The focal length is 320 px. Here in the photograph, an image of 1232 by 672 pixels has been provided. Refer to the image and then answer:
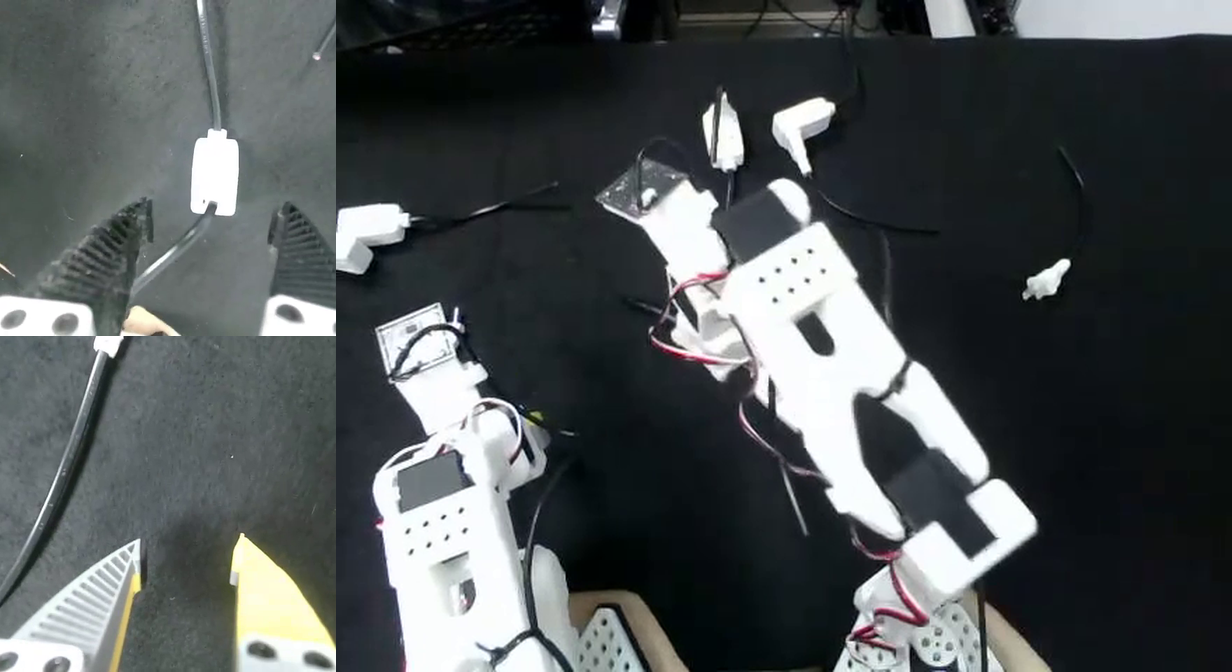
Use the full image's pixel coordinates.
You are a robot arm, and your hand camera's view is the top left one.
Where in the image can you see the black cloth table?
(59, 84)

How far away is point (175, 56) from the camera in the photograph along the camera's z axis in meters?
0.192

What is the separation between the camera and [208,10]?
18.1 centimetres

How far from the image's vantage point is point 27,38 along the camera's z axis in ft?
0.624

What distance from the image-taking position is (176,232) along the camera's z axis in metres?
0.245

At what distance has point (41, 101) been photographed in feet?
0.677

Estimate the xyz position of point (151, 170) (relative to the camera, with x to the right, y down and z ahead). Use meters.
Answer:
(-0.012, 0.002, 0.225)

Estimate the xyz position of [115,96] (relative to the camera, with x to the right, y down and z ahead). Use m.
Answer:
(-0.033, -0.046, 0.203)

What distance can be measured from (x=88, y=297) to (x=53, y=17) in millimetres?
164

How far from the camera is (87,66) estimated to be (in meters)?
0.196

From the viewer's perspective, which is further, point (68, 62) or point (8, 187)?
point (8, 187)

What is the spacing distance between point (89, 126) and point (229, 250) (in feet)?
0.465

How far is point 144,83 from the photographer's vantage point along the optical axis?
0.653 ft

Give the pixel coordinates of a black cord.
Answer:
(210, 77)

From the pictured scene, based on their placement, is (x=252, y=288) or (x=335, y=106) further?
(x=252, y=288)

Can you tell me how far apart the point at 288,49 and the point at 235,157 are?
2.84 inches

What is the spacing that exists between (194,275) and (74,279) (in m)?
0.191

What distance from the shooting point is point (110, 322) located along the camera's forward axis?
8.7 centimetres
